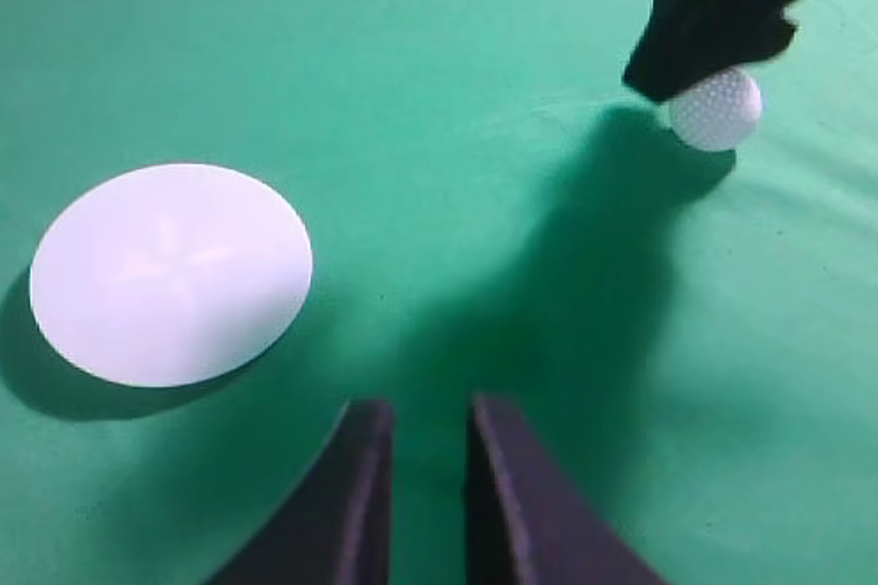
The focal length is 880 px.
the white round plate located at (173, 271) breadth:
12cm
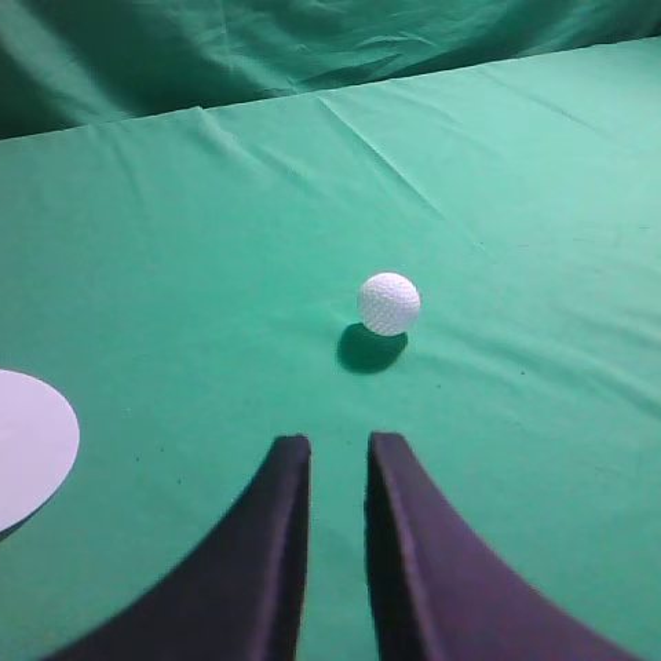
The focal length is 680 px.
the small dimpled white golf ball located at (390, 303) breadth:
4cm
